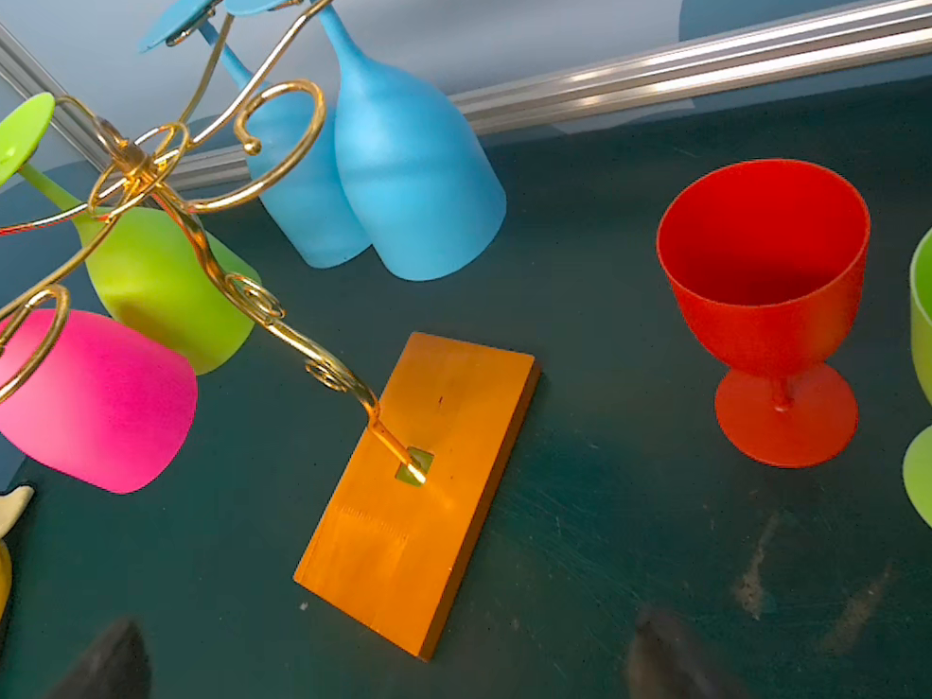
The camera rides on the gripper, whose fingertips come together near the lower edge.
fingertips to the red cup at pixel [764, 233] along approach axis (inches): 9.9
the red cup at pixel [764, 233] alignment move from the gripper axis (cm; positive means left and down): (-20.3, 3.5)
